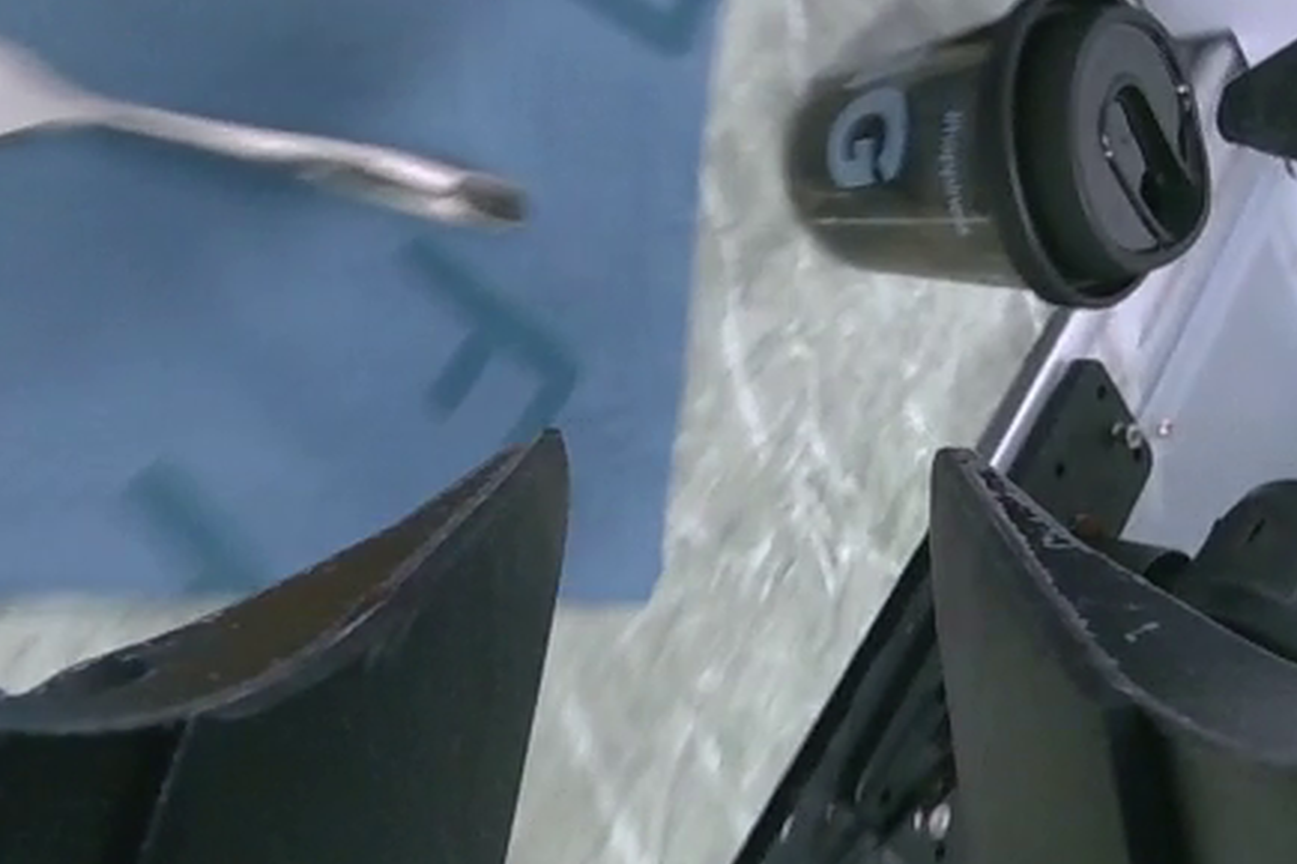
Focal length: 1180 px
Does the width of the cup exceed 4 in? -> nope
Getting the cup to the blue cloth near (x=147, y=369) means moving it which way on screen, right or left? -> left
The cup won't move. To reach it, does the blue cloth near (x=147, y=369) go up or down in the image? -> up
